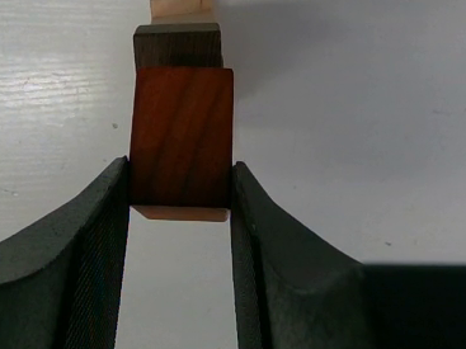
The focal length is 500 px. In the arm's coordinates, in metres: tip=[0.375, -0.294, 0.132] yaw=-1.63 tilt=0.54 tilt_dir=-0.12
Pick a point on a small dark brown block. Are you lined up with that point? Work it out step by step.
Small dark brown block: at (160, 43)
Spot straight below the gripper: (180, 166)
Error right in the image: about -0.007 m
Error up in the image: about 0.031 m
Image right, in the arm's axes = (cos(yaw), sin(yaw)) = (cos(-1.63), sin(-1.63)) = (-0.059, -0.998)
Image up, in the arm's axes = (-sin(yaw), cos(yaw)) = (0.998, -0.059)
Move = error right * image right + error up * image up = -0.007 * (-0.059, -0.998) + 0.031 * (0.998, -0.059) = (0.031, 0.005) m
Goal = tip + move = (0.375, -0.294) + (0.031, 0.005) = (0.406, -0.289) m
Length of the move = sqrt(0.031^2 + 0.005^2) = 0.031 m
Lined up (within 0.02 m)? 0.031 >= 0.02, so no
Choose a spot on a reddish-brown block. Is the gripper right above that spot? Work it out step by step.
Reddish-brown block: at (180, 155)
Spot straight below the gripper: (180, 166)
Error right in the image: about 0.000 m
Error up in the image: about 0.007 m
Image right, in the arm's axes = (cos(yaw), sin(yaw)) = (cos(-1.63), sin(-1.63)) = (-0.059, -0.998)
Image up, in the arm's axes = (-sin(yaw), cos(yaw)) = (0.998, -0.059)
Move = error right * image right + error up * image up = 0.000 * (-0.059, -0.998) + 0.007 * (0.998, -0.059) = (0.007, 0.000) m
Goal = tip + move = (0.375, -0.294) + (0.007, 0.000) = (0.382, -0.294) m
Length of the move = sqrt(0.007^2 + 0.000^2) = 0.007 m
Lined up (within 0.02 m)? 0.007 < 0.02, so yes
